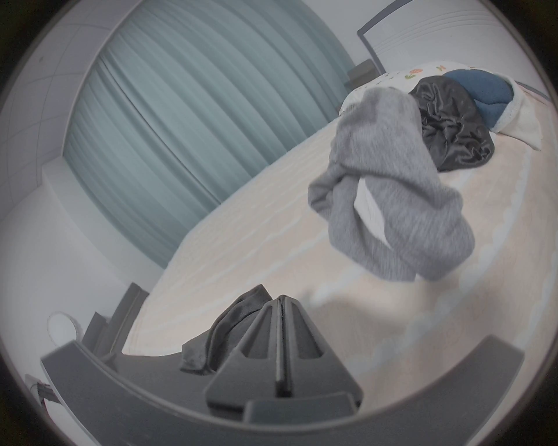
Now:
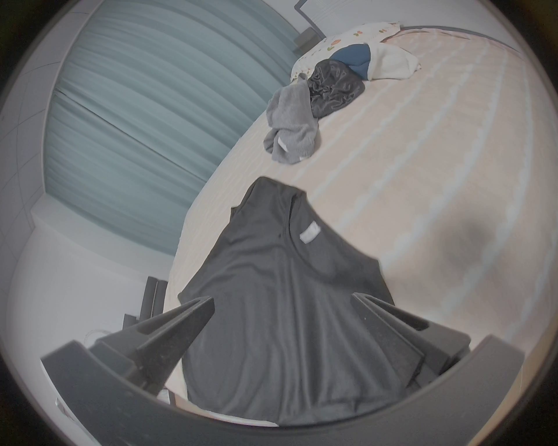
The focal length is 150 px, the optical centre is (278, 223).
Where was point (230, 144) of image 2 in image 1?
[252, 172]
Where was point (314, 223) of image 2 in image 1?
out of view
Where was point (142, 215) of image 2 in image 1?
[143, 218]
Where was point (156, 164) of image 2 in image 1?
[170, 171]
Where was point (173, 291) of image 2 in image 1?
[136, 333]
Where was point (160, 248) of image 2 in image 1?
[153, 256]
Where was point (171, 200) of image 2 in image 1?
[176, 213]
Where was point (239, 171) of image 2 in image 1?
[253, 216]
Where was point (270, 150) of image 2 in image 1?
[319, 207]
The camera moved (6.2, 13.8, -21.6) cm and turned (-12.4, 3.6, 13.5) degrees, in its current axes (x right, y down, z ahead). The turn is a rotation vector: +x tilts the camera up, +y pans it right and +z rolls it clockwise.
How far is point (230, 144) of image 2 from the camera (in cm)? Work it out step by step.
Same point in image 1: (252, 172)
Lens distortion: too large to triangulate
Estimated depth ~ 132.5 cm
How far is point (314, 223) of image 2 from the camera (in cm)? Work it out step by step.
Same point in image 1: out of view, so can't triangulate
Estimated depth ~ 22.5 cm
